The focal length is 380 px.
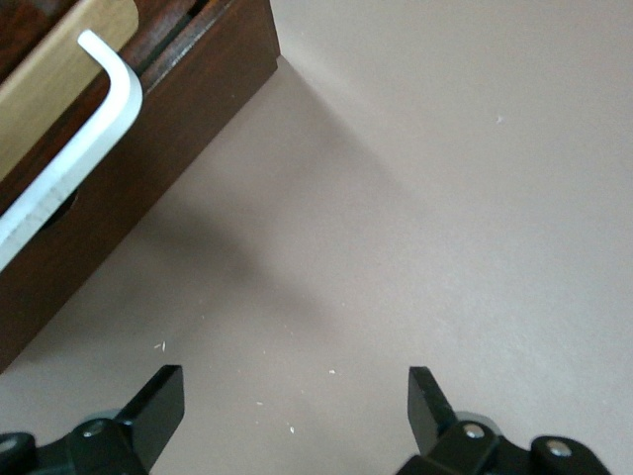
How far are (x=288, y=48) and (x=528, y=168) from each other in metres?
0.21

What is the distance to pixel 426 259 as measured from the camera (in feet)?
0.98

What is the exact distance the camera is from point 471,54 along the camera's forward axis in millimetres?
304

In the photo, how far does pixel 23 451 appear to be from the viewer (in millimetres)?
95

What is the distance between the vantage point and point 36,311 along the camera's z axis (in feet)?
0.88

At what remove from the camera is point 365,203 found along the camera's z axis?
0.986 ft

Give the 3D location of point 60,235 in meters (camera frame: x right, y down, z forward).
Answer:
(-0.156, -0.004, 0.229)

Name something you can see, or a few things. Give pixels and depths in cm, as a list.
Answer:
- handle (94, 148): 14.7 cm

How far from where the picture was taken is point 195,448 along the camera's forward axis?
0.29 meters

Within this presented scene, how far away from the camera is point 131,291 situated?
0.985 ft

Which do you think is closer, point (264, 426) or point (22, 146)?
point (22, 146)

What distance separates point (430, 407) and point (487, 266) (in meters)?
0.20

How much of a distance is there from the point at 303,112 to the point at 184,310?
182 millimetres

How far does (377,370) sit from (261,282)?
0.369 ft

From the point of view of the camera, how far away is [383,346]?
0.30m

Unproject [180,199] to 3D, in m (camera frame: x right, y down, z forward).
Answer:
(-0.110, -0.033, 0.302)

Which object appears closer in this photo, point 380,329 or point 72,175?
point 72,175
